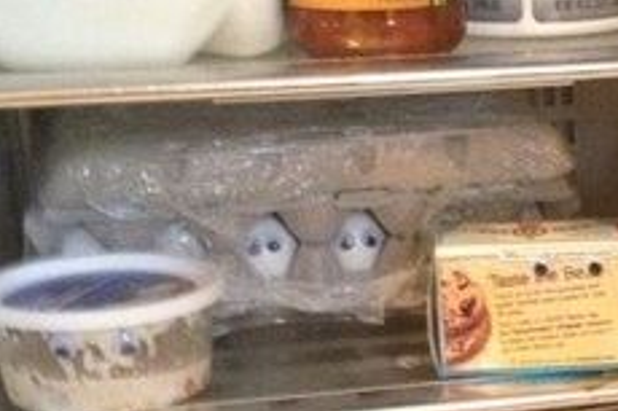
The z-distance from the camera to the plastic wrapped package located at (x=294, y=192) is 1.5 metres.
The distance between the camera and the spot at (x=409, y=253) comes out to 1.6 metres.
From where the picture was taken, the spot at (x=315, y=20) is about 1.5 metres away.
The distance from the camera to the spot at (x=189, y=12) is 1.5 metres.
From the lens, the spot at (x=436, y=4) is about 1.5 metres away.
